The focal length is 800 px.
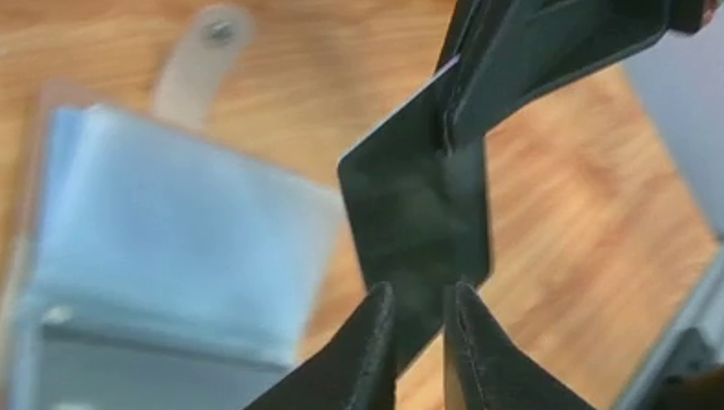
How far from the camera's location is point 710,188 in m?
0.721

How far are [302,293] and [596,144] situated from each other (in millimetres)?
351

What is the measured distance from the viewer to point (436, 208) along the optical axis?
0.672 feet

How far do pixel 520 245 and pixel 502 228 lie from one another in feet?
0.056

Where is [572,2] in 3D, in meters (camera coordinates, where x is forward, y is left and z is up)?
(0.201, -0.055, 0.052)

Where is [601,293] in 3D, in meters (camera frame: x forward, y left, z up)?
(0.484, -0.150, -0.055)

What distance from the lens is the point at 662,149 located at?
26.53 inches

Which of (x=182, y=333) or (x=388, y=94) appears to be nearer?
(x=182, y=333)

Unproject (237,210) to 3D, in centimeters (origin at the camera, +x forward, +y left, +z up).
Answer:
(28.2, 4.3, -0.2)

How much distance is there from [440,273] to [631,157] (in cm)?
44.9

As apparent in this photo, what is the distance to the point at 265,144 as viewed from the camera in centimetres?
33.0

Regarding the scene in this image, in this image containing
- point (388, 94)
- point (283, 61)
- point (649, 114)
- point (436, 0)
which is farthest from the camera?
point (649, 114)

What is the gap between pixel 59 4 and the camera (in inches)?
11.24

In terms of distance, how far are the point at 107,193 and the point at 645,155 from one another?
0.499 metres

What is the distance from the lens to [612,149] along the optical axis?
593mm

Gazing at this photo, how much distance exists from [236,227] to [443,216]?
97 millimetres

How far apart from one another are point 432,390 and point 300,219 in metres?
0.102

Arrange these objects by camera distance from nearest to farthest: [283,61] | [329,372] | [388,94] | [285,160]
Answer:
[329,372]
[285,160]
[283,61]
[388,94]

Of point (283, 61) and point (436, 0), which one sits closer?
point (283, 61)

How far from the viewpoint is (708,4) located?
0.218m

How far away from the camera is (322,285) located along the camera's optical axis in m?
0.319

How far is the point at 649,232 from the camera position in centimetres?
58.2

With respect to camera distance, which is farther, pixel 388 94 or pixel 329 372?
pixel 388 94
